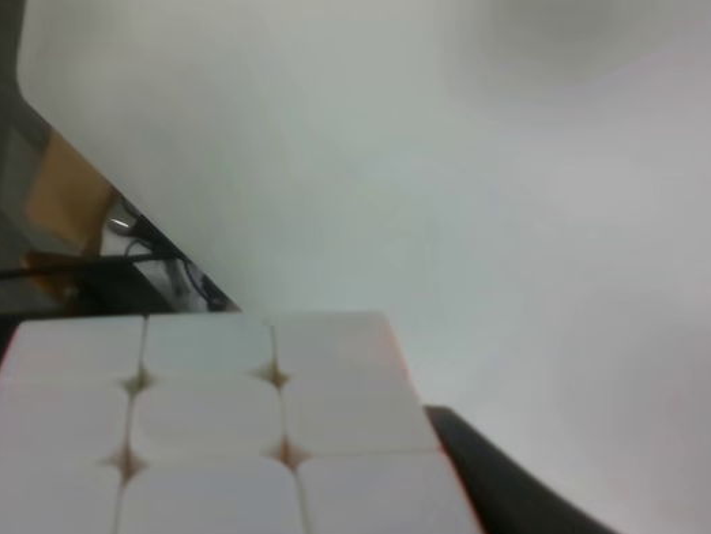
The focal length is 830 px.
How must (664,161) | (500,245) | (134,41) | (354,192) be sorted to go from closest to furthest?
(664,161), (500,245), (354,192), (134,41)

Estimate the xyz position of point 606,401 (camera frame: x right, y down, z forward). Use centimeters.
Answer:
(10.2, 5.4, 34.3)

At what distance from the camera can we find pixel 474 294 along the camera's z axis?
0.392 m

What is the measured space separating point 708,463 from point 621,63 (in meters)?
0.155

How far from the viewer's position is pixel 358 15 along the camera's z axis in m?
0.437

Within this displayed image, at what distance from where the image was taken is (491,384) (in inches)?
15.30

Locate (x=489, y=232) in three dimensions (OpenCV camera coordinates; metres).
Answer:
(0.061, -0.016, 0.383)

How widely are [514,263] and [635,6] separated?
11.5 centimetres

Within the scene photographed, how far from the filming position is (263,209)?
51.2 cm

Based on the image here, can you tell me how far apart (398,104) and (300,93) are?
0.261ft

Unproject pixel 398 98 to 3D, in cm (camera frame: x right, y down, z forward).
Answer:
(2.1, -8.4, 42.0)

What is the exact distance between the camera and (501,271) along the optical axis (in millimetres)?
379

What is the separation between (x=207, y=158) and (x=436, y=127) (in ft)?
0.674

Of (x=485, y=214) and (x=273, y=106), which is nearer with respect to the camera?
(x=485, y=214)

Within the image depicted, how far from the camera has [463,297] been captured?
15.65 inches

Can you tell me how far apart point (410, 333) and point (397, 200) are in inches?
2.67

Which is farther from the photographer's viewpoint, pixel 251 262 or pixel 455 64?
pixel 251 262

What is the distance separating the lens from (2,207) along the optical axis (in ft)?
6.953

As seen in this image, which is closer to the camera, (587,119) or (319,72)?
(587,119)

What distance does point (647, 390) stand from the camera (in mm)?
330

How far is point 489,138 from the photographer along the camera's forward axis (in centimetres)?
38.0

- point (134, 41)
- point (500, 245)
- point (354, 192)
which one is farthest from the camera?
point (134, 41)

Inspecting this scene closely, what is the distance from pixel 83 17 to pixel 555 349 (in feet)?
1.643
